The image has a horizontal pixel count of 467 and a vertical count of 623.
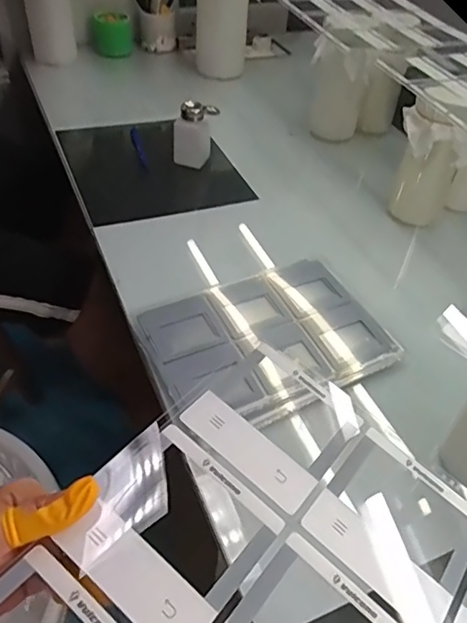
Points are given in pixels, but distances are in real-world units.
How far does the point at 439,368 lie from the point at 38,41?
1249 mm

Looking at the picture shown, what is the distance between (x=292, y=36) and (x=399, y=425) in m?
1.358

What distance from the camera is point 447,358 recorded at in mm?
1017

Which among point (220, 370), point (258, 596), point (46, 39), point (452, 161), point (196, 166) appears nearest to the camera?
point (258, 596)

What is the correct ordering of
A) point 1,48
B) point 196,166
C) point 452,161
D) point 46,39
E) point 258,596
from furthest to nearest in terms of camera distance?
point 1,48
point 46,39
point 196,166
point 452,161
point 258,596

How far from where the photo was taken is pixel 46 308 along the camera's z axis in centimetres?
92.8

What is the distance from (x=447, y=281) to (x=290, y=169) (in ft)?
1.403

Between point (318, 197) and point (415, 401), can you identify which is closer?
point (415, 401)

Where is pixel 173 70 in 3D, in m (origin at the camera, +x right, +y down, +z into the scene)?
(-0.166, -0.675, 1.507)

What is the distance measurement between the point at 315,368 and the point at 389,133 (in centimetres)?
74.6

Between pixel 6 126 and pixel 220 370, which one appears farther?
pixel 6 126

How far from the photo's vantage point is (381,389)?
3.552ft

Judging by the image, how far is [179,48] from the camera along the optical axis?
148.6 cm

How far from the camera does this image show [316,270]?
776 millimetres

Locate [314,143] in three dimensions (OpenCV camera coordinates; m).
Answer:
(0.177, -0.365, 1.160)

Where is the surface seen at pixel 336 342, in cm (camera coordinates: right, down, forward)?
(13.4, 3.9, 69.2)

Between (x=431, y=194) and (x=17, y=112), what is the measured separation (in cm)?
90.7

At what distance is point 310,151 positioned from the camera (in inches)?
46.15

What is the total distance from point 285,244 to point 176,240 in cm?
45.1

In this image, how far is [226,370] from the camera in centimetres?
64.5

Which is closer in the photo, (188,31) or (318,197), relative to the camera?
(318,197)

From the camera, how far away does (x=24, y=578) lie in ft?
0.846

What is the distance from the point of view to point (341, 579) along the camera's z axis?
0.926 feet
